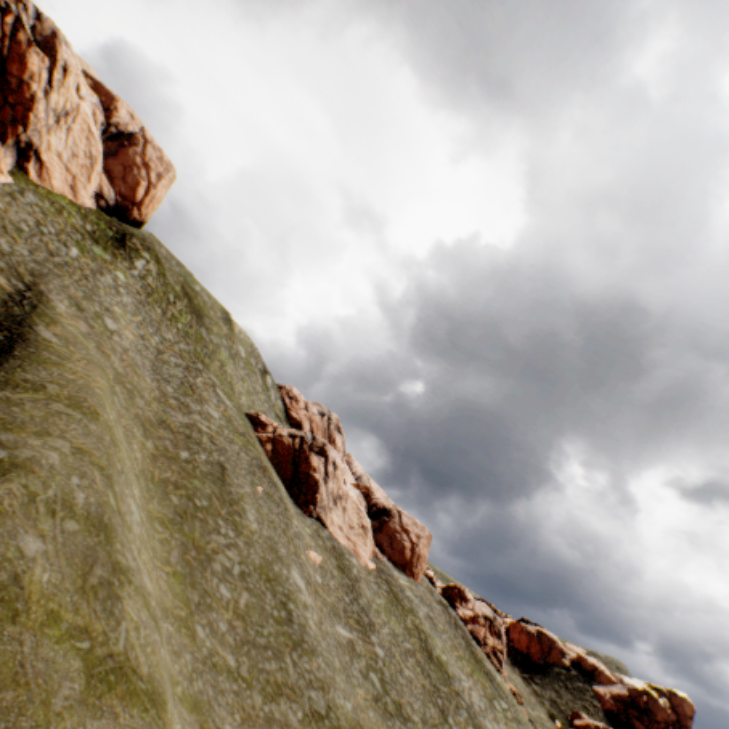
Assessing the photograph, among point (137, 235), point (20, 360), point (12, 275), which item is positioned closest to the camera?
point (20, 360)

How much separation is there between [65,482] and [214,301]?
4752cm

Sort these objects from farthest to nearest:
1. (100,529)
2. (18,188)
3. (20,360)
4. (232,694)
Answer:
(18,188) → (20,360) → (232,694) → (100,529)

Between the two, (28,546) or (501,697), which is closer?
(28,546)

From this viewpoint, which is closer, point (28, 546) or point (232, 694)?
point (28, 546)

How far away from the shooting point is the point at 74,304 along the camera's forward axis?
3473 cm

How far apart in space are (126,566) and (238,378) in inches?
1648

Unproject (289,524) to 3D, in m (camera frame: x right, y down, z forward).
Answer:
(-5.61, 12.31, 38.86)

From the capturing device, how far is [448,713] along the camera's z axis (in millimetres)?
33722

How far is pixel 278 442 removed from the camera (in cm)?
4837

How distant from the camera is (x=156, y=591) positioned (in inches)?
799

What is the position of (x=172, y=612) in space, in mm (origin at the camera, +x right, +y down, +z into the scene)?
(-7711, 10104, 20713)

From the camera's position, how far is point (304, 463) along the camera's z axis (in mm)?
48099

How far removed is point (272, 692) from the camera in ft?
74.6

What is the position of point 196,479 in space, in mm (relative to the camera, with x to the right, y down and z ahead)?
(-10220, 7184, 31929)

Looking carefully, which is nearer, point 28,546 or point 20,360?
point 28,546

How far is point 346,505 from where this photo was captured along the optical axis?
5061 centimetres

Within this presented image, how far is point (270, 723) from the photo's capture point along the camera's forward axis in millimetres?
21258

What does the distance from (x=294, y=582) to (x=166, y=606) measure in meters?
12.1

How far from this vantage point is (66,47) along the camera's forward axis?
44314 millimetres

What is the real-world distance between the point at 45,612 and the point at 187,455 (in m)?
20.6

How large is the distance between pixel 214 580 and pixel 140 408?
1259 cm

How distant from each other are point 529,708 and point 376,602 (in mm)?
24827
